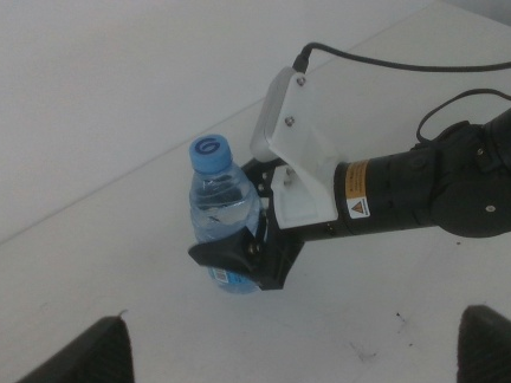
<question>how far the bottle at [222, 203] from gripper fingers
(Unit: cm) Answer in a sentence.</question>
<answer>The gap is 31.2 centimetres.</answer>
